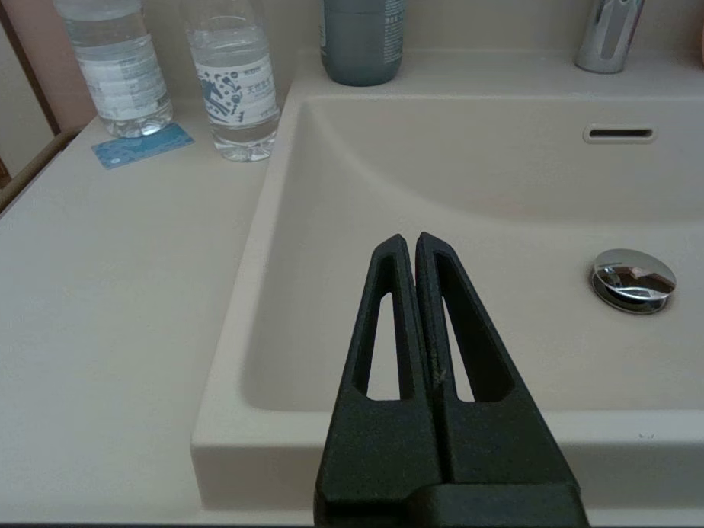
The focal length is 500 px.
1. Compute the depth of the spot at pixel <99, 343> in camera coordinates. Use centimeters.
30.0
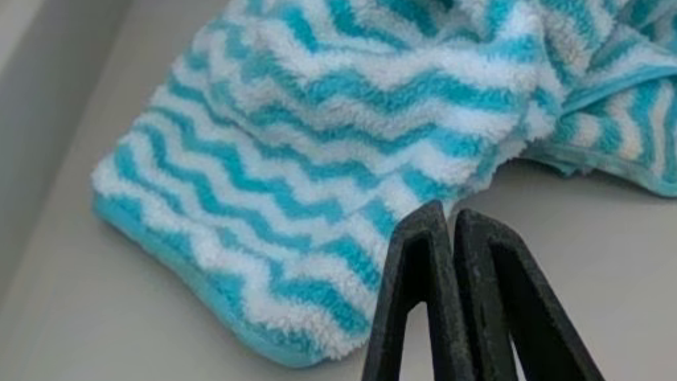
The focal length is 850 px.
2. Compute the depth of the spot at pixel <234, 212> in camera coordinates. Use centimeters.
31.4
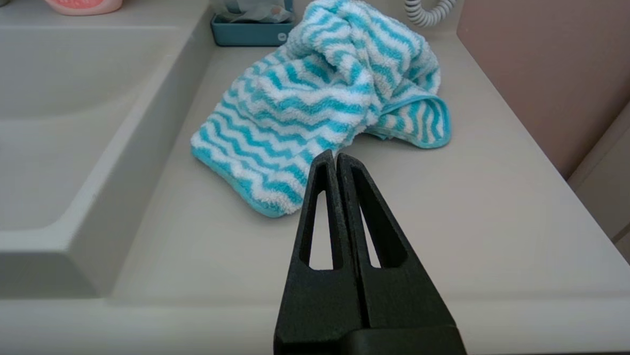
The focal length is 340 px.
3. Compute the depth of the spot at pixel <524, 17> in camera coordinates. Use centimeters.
48.4
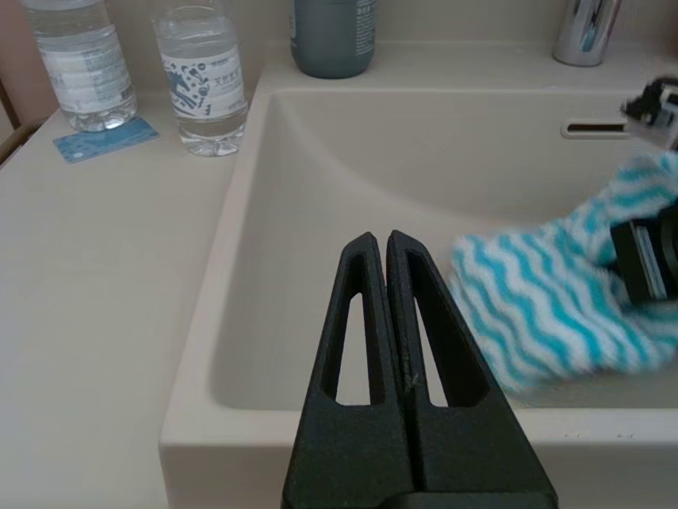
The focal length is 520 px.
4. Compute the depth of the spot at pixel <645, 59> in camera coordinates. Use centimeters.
48.1
